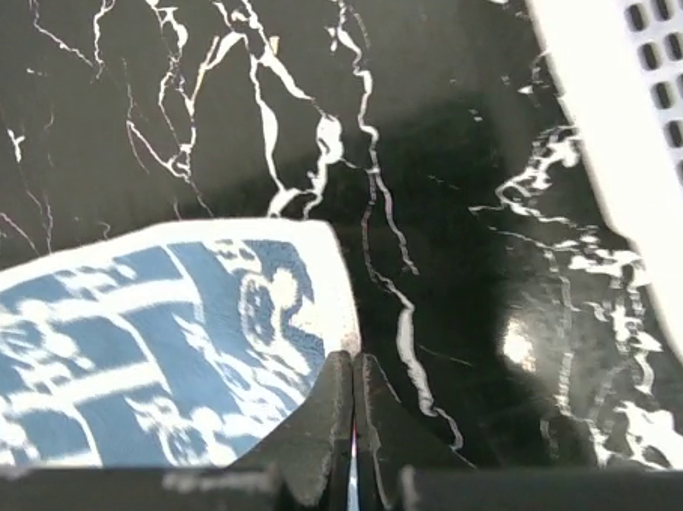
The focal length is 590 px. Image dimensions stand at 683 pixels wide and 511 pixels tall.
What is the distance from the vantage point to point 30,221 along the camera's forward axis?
0.980ft

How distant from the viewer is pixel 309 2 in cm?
26.4

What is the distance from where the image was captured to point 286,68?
0.267 metres

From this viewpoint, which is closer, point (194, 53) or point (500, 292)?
point (500, 292)

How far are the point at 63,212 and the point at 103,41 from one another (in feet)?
0.276

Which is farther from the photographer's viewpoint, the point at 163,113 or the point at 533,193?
the point at 163,113

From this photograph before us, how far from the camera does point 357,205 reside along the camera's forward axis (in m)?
0.262

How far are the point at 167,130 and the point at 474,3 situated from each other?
14.7cm

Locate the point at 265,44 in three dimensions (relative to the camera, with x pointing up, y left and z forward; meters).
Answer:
(0.094, 0.034, 0.269)

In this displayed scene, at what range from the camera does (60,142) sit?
0.293 m

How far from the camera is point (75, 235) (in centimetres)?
29.3

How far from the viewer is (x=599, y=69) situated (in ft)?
0.464

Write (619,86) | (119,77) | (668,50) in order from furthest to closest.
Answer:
(119,77), (668,50), (619,86)

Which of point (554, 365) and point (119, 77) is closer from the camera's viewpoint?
point (554, 365)

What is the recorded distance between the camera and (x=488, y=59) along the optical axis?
0.248 m

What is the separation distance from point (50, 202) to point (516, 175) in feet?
0.730

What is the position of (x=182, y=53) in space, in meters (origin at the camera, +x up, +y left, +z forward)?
(0.093, 0.073, 0.278)

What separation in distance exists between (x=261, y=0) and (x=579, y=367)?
0.696ft

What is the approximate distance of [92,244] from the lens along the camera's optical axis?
292mm

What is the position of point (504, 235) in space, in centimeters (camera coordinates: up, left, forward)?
(0.8, -6.9, 24.9)

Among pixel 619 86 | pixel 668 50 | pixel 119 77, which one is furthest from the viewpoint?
pixel 119 77

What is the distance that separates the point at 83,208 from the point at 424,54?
0.177 m

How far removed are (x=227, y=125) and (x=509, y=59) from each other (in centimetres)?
12.6
